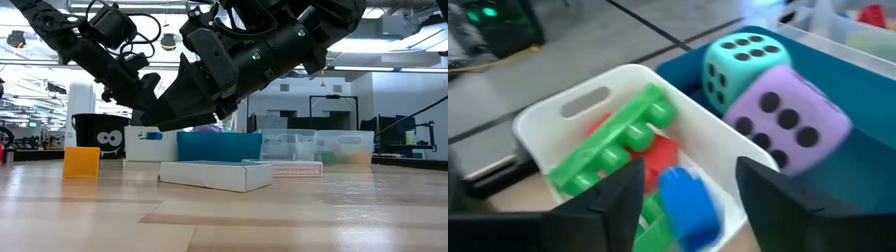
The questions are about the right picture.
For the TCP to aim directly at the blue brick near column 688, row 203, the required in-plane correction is 0 cm left and 4 cm down.
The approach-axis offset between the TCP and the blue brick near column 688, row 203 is 2 cm.
